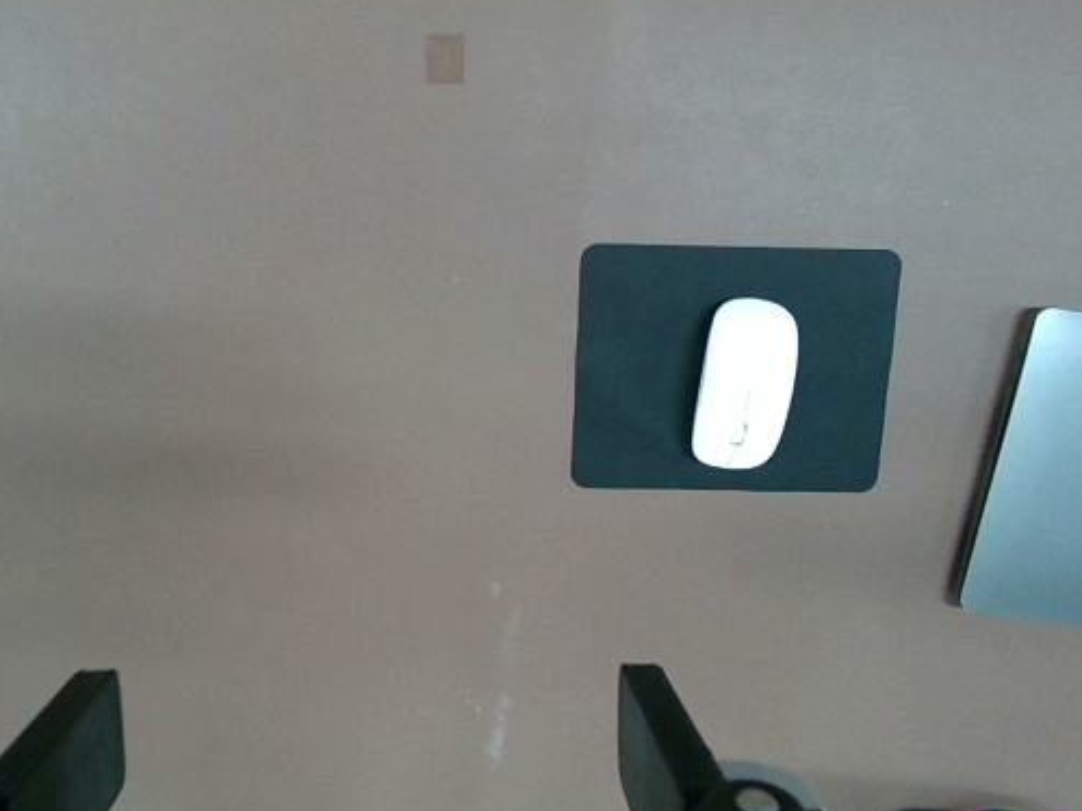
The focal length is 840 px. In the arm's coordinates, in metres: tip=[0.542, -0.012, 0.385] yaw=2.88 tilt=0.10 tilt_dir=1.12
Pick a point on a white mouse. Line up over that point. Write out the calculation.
White mouse: pixel (751, 350)
Where the gripper would land: (423, 345)
Gap right in the image ≈ 0.208 m
Gap up in the image ≈ -0.004 m
Image right, in the arm's axes = (cos(yaw), sin(yaw)) = (cos(2.88), sin(2.88)) = (-0.966, 0.259)
Image up, in the arm's axes = (-sin(yaw), cos(yaw)) = (-0.259, -0.966)
Move = gap right × image right + gap up × image up = 0.208 × (-0.966, 0.259) + (-0.004) × (-0.259, -0.966) = (-0.200, 0.058) m
Target = tip + move = (0.542, -0.012) + (-0.200, 0.058) = (0.342, 0.046) m
Length of the move = √((-0.200)² + 0.058²) = 0.208 m
Lined up before the move (within 0.02 m)? 0.208 ≥ 0.02, so no
